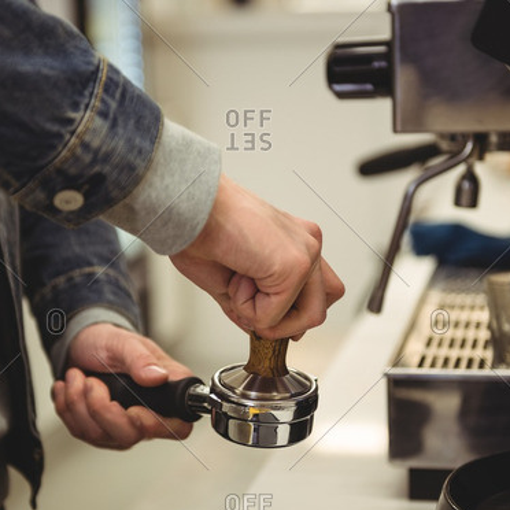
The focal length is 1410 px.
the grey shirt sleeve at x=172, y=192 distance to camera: 0.83 m.
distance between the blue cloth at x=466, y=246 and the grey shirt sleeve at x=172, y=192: 0.93 m.
